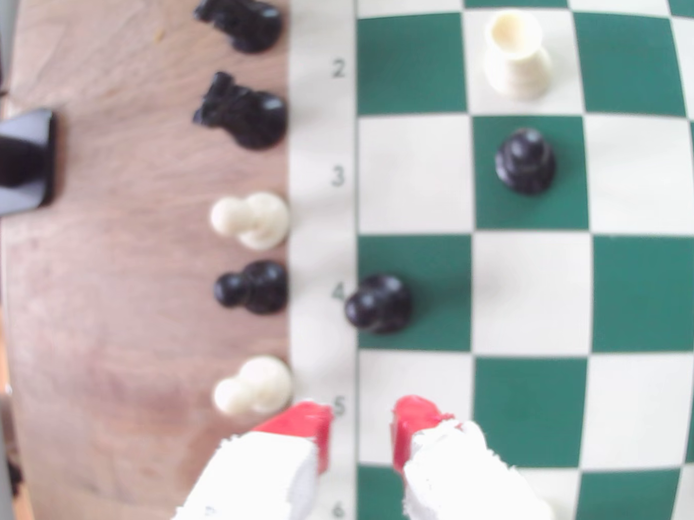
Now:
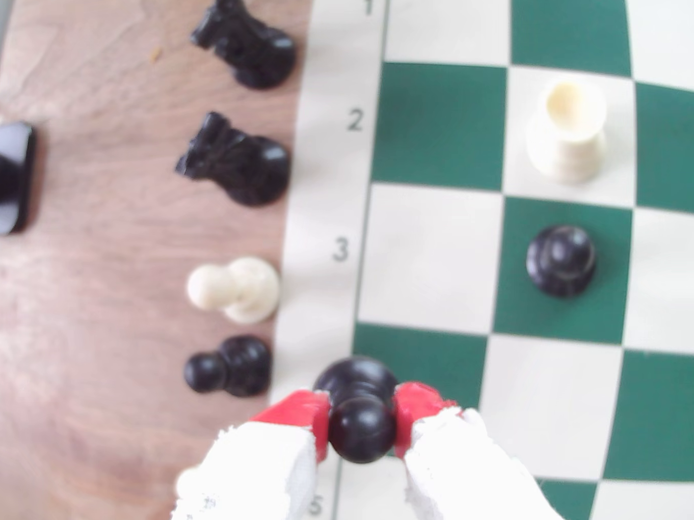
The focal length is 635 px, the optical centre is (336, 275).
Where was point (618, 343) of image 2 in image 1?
[586, 229]
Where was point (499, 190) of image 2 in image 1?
[466, 111]
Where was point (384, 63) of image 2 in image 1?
[358, 20]
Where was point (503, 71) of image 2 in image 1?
[458, 14]
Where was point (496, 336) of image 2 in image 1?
[479, 233]
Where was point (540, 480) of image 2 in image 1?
[534, 358]
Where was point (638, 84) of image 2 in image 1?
[575, 13]
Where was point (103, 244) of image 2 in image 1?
[128, 202]
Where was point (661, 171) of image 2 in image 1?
[604, 82]
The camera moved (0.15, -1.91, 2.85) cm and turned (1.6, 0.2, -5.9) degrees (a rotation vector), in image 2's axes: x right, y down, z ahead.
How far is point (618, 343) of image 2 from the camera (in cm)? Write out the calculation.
Same point in image 1: (586, 229)
Lens distortion: too large to triangulate
Depth ≈ 15.1 cm
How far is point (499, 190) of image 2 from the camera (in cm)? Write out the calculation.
Same point in image 1: (466, 111)
Lens distortion: too large to triangulate
Depth ≈ 16.3 cm
